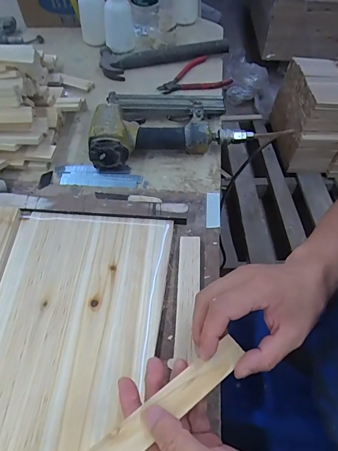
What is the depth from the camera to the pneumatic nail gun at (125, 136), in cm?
56.6
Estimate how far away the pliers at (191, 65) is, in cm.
66.2
